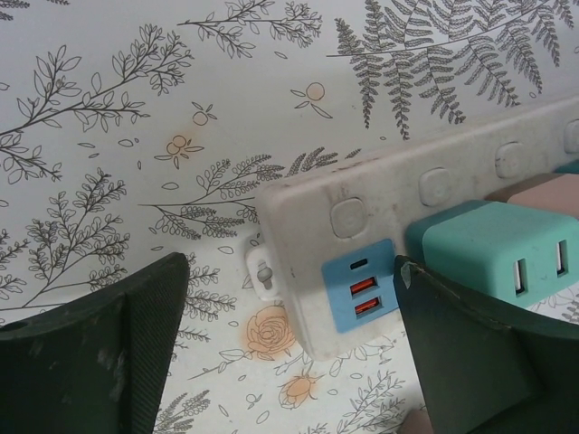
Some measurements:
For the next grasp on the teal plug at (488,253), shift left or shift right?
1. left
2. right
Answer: 2
